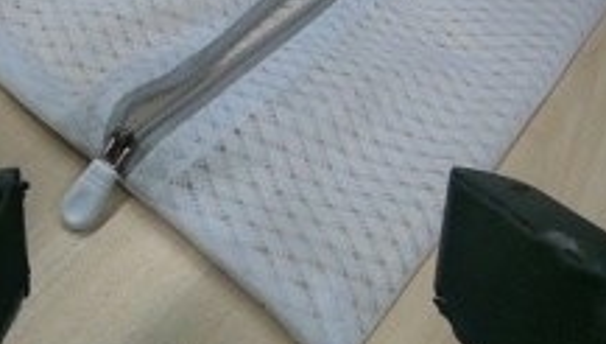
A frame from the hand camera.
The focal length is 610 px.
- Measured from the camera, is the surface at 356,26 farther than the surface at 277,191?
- Yes.
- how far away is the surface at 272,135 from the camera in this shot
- 185 millimeters.
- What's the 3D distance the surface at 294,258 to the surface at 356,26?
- 90 millimeters.
